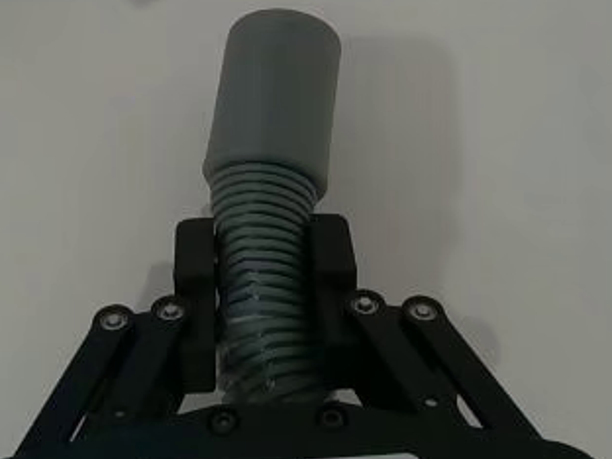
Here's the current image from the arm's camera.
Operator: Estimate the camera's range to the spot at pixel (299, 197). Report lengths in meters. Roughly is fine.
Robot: Roughly 0.17 meters from the viewpoint.
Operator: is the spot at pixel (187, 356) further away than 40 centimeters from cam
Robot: No.
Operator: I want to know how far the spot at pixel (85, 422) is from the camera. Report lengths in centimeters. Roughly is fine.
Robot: 13 centimeters, roughly.
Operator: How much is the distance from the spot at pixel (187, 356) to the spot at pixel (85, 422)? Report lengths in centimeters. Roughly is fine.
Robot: That's roughly 3 centimeters.
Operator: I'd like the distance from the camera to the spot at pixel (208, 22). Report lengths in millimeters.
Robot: That's 199 millimeters.
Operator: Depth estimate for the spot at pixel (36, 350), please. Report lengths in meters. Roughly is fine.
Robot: Roughly 0.17 meters.
